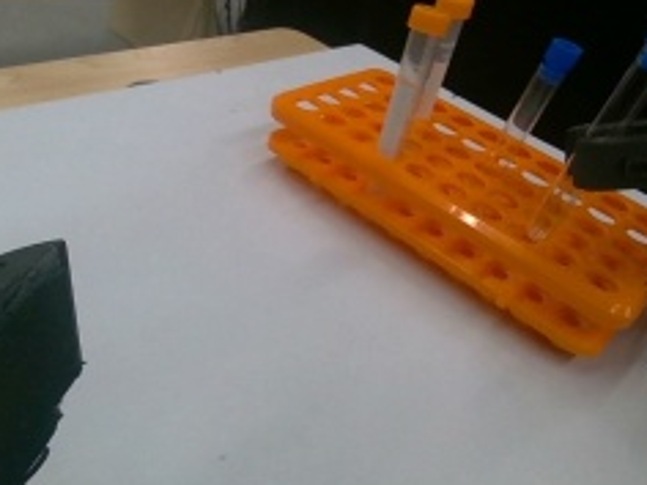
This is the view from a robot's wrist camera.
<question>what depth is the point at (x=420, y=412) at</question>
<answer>273 mm</answer>
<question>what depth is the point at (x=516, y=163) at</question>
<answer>385 mm</answer>
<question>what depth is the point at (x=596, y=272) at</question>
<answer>308 mm</answer>
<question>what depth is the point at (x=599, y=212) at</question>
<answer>364 mm</answer>
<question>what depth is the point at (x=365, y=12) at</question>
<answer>1401 mm</answer>
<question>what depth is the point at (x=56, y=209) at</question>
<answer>323 mm</answer>
